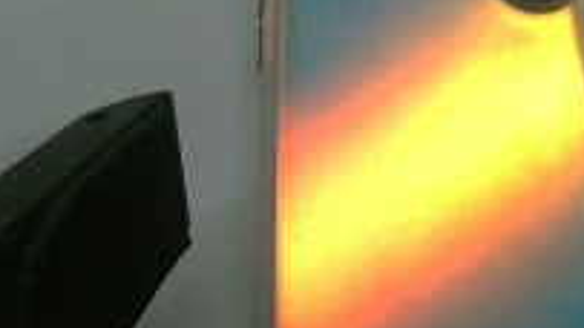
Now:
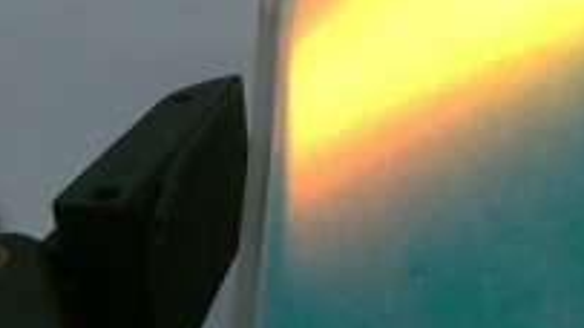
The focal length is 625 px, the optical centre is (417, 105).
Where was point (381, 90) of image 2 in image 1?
moved
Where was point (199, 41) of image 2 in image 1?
out of view
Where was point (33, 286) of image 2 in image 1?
on the gripper
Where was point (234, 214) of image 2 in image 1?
on the gripper
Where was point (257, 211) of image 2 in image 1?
moved
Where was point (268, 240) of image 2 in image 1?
moved
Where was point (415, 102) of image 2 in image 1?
moved
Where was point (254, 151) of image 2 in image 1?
on the gripper
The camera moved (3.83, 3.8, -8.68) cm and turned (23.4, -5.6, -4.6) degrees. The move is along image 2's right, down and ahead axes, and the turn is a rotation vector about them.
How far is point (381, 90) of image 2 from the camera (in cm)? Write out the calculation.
In image 1: it moved, so can't triangulate
Estimated depth ~ 9.0 cm
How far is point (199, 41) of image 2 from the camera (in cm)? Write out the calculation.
In image 1: out of view, so can't triangulate
Estimated depth ~ 24.0 cm
